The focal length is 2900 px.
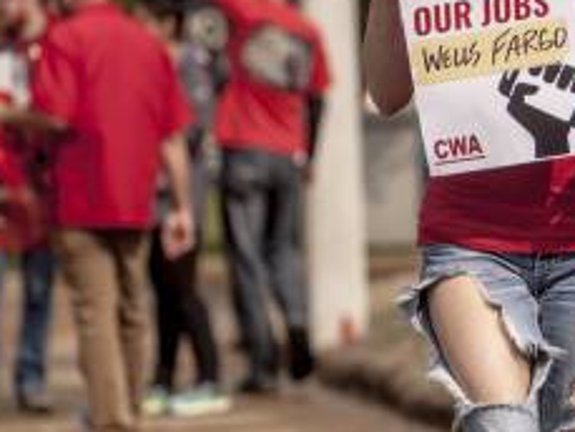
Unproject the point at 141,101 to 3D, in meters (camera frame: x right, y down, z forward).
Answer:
(-0.53, -0.42, 10.61)

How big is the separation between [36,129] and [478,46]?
544 cm

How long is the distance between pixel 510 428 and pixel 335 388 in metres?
8.43

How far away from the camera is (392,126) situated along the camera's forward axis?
71.7 feet

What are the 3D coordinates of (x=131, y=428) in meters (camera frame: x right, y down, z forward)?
(-0.56, 0.76, 10.53)

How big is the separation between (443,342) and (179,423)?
692cm

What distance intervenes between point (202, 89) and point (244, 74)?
0.69 m

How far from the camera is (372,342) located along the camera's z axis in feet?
45.7

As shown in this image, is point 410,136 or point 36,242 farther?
point 410,136

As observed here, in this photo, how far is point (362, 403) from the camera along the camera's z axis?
42.0 ft

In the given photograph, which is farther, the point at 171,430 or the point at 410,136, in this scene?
the point at 410,136

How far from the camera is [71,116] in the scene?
34.5ft

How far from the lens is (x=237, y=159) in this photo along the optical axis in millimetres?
12791

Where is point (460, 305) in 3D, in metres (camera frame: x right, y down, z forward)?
(0.31, 0.16, 5.18)

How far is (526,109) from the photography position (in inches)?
205

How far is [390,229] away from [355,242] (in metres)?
7.61

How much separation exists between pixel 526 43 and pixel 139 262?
213 inches

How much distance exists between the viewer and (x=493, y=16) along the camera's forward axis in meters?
5.29

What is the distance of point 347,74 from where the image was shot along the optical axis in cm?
1458

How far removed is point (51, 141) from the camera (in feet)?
34.7
